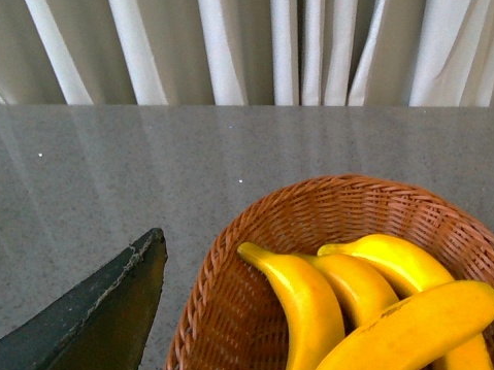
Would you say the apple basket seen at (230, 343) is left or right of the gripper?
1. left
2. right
1
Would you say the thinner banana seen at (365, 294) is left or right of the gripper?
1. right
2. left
1
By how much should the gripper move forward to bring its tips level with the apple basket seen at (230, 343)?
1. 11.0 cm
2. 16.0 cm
1
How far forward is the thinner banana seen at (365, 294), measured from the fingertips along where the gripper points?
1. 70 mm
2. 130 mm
2
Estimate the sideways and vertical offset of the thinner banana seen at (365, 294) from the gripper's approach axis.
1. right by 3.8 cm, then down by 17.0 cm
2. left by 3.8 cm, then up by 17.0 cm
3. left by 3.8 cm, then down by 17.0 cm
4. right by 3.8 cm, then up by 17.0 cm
1
